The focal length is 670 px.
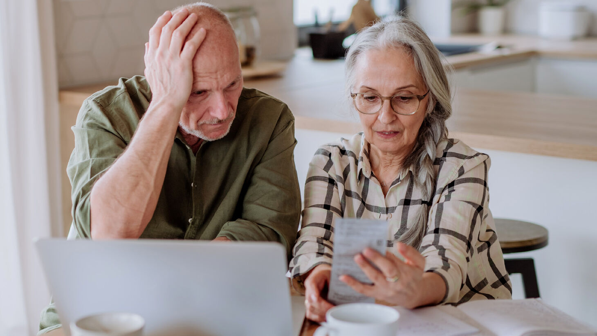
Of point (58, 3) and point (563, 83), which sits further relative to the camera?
point (563, 83)

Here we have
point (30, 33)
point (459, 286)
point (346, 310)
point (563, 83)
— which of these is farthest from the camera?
point (563, 83)

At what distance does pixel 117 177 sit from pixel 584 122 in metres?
1.54

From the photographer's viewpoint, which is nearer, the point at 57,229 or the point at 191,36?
the point at 191,36

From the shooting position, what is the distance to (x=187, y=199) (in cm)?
146

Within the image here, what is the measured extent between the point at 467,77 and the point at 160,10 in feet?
4.93

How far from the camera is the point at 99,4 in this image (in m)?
2.65

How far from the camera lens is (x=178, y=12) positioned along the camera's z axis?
1325 mm

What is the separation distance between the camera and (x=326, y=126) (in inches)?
87.5

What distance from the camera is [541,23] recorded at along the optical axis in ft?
14.6

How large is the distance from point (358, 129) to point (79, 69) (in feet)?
3.98

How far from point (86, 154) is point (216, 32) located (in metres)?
0.37

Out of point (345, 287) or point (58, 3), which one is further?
point (58, 3)

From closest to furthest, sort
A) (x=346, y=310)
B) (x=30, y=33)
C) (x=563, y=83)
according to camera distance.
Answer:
1. (x=346, y=310)
2. (x=30, y=33)
3. (x=563, y=83)

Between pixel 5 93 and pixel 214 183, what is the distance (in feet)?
3.95

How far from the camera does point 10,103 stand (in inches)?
90.7

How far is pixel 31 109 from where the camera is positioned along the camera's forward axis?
2383 mm

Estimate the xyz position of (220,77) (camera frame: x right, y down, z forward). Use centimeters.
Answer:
(-15, -18, 131)

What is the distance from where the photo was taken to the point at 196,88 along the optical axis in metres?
1.31

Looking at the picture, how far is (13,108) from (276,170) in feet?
4.27

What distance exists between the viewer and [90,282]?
932 mm

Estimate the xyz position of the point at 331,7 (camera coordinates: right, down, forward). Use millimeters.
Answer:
(209, -1036, 4312)

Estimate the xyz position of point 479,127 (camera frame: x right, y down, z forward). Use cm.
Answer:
(57, -13, 210)
